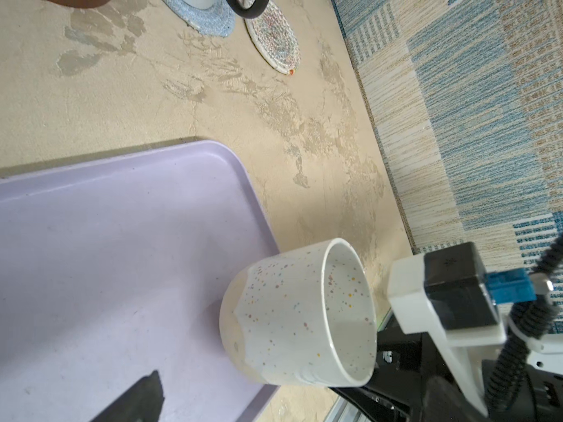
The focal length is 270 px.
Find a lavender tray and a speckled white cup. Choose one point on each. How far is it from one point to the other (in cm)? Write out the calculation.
Lavender tray: pixel (78, 266), depth ~ 17.4 cm
Speckled white cup: pixel (296, 322), depth ~ 15.8 cm
Offset in the image plane ~ 14.1 cm
Depth offset = 17.4 - 15.8 = 1.6 cm
Straight-line distance = sqrt(offset in the image plane**2 + depth offset**2) = sqrt(14.1**2 + 1.6**2) = 14.2 cm
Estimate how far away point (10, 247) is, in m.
0.153
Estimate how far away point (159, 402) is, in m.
0.095
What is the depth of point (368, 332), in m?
0.213
